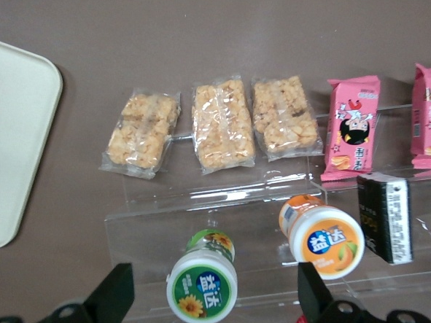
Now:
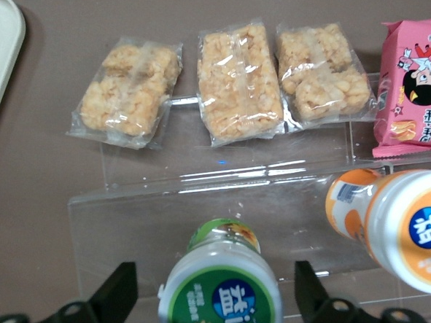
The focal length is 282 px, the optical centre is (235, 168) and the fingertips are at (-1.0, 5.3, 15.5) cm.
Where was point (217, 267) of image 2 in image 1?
[198, 265]
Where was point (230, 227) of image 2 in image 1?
[213, 236]
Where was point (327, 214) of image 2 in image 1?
[280, 226]
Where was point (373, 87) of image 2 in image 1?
[324, 127]
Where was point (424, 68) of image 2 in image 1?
[355, 118]
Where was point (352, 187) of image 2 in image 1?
[292, 210]
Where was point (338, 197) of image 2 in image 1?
[284, 216]
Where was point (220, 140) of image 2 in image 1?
[209, 170]
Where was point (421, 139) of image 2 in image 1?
[354, 168]
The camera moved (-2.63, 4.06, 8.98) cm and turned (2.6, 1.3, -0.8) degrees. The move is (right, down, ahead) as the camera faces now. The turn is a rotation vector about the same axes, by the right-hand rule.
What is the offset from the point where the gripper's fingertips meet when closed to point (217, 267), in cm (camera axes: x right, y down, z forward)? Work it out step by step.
In image 1: (198, 265)
Lens distortion: small
With the camera's turn undone = (198, 265) rotated by (-2.6, -1.3, 0.8) degrees = (189, 279)
Parallax in x = 189 − 217 = -28 px
Pixels from centre = 189 − 235 = -46 px
Depth = (focal length × move right − pixels from centre × move ahead) / parallax = (282 × (-2.63) − (-46) × 8.98) / (-28) = (-741.66 − (-413.08)) / (-28) = -328.58 / (-28) = 11.7 cm
Right of the camera = (x − centre x) × depth / focal length = (217 − 235) × 11.7 / 282 = -0.7 cm
Down from the camera = (y − centre y) × depth / focal length = (267 − 168) × 11.7 / 282 = 4.1 cm
Offset = (right, down, depth) − fingertips = (-0.7, 4.1, 11.7) − (-1.0, 5.3, 15.5) = (0.3, -1.2, -3.8) cm
Between the fingers? maybe
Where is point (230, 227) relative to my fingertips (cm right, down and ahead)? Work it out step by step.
In image 1: (213, 236)
Lens distortion: small
With the camera's turn undone = (213, 236) rotated by (-2.6, -1.3, 0.8) degrees = (205, 249)
Parallax in x = 205 − 230 = -25 px
Pixels from centre = 205 − 235 = -30 px
Depth = (focal length × move right − pixels from centre × move ahead) / parallax = (282 × (-2.63) − (-30) × 8.98) / (-25) = (-741.66 − (-269.4)) / (-25) = -472.26 / (-25) = 18.9 cm
Right of the camera = (x − centre x) × depth / focal length = (230 − 235) × 18.9 / 282 = -0.3 cm
Down from the camera = (y − centre y) × depth / focal length = (227 − 168) × 18.9 / 282 = 4.0 cm
Offset = (right, down, depth) − fingertips = (-0.3, 4.0, 18.9) − (-1.0, 5.3, 15.5) = (0.7, -1.3, 3.4) cm
Between the fingers? no
